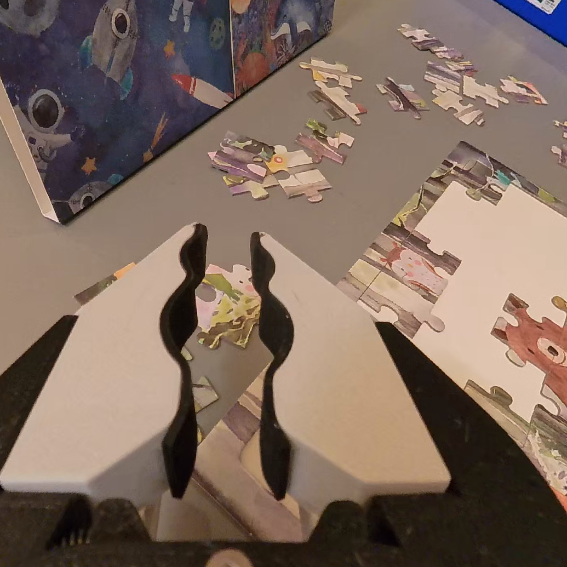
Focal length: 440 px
Prompt: distance camera the spot at (281,295)
Measure in meters.
Response: ~0.104 meters

Prompt: Range to the spot at (459,236)? Measure in meters.
Response: ~0.277 meters

Prompt: In this picture, how far from the camera is the spot at (364,255)? Measure in meters.
Response: ~0.245 meters

Prompt: I'd like to know the distance between the spot at (281,295) and the spot at (393,59). Measure in meters.
Response: ~0.354 meters

Prompt: Tell me how far it is between the spot at (425,99) and the spot at (364,255). Measure in meters.
Response: ~0.187 meters

Prompt: How far does the spot at (91,36) lie from the point of view of this shot? Measure in meters.
Response: ~0.173 meters

